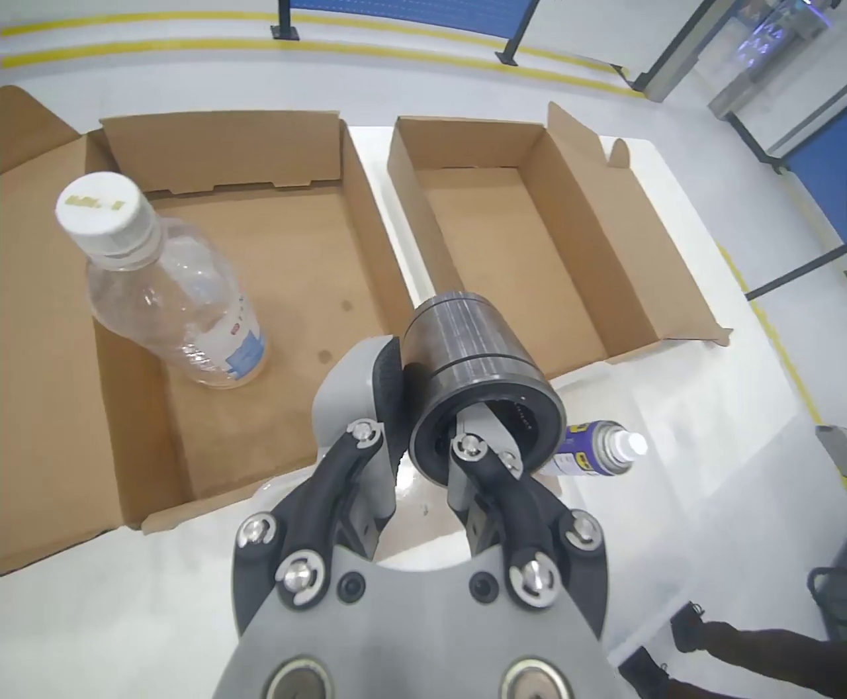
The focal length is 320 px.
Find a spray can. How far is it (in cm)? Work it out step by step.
Position in the image: (595, 451)
Edge pixels: (594, 421), (594, 475)
Size in the image = 475 − 421 = 54 px
Physical size ≈ 4.2 cm
Distance = focal length × physical size / size in the image = 320 × 4.2 / 54 = 24.9 cm
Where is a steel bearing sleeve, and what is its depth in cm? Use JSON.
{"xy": [473, 358], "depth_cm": 11.2}
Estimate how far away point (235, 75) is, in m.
1.402
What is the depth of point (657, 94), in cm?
234.6
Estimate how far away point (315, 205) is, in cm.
34.5
